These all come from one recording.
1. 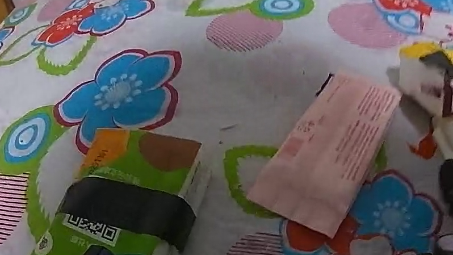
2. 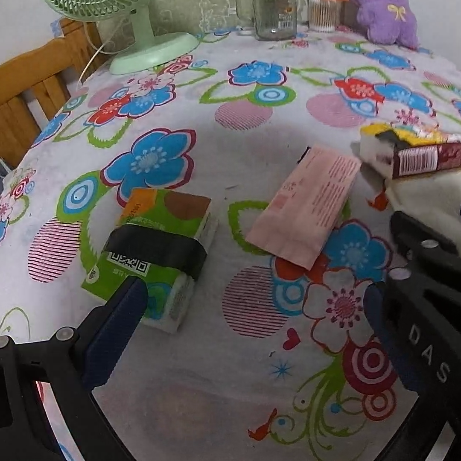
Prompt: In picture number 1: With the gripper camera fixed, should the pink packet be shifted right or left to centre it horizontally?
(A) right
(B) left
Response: B

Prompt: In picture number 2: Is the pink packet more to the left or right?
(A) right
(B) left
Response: A

